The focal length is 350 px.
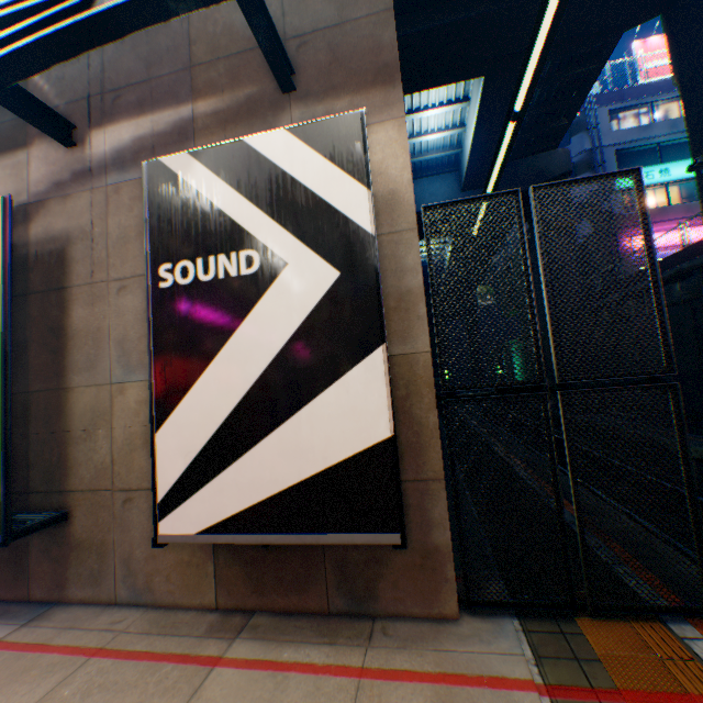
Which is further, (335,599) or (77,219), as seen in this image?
(77,219)

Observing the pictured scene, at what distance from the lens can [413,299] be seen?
428 centimetres

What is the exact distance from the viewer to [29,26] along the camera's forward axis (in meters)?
3.73

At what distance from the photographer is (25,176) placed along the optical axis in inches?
224

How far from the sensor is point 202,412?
12.4ft

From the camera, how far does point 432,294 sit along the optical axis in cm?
438

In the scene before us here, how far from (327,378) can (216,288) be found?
1607 mm

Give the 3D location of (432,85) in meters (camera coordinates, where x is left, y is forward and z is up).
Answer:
(-2.88, 12.52, 9.49)

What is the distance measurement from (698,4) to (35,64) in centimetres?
1441

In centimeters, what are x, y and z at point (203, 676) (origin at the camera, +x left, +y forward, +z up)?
(144, 342, -316)

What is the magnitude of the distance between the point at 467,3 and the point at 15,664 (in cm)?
1577

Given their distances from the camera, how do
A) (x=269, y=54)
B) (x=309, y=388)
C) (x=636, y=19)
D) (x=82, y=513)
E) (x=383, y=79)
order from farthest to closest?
1. (x=636, y=19)
2. (x=82, y=513)
3. (x=383, y=79)
4. (x=269, y=54)
5. (x=309, y=388)

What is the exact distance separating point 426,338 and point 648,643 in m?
3.62

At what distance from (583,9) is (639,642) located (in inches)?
561

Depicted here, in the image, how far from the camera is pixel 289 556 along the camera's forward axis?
14.3 ft

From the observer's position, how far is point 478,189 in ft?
69.9

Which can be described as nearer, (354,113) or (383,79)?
(354,113)

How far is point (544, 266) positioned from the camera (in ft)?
13.6

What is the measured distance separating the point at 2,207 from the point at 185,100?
2837mm

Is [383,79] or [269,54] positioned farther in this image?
[383,79]

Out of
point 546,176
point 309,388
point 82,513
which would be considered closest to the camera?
point 309,388

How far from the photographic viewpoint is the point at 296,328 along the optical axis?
364 centimetres

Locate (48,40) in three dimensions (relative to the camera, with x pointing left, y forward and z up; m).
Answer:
(3.19, 3.71, 3.28)
